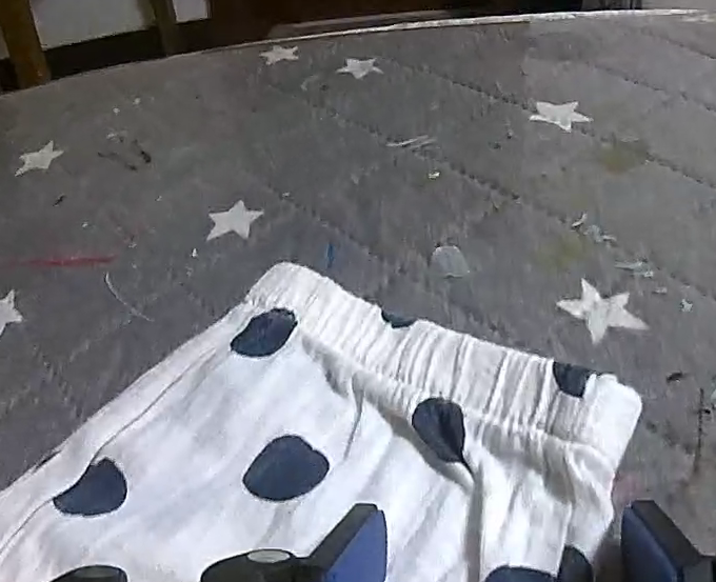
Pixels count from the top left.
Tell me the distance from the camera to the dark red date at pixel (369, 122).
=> No dark red date in view.
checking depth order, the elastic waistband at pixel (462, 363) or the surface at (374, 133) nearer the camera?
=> The elastic waistband at pixel (462, 363).
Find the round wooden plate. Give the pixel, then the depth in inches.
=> No round wooden plate visible.
